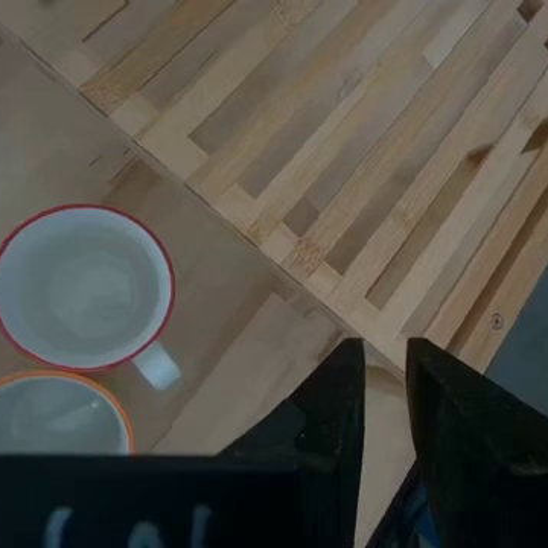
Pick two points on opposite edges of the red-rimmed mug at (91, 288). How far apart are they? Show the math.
Physical span ≈ 8.4 cm
Edges: (75, 372), (108, 208)
Apparent span = √((108 - 75)² + (372 - 208)²) = 167 px
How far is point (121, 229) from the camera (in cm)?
26.2
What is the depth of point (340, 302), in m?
0.237
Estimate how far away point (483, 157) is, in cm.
28.0
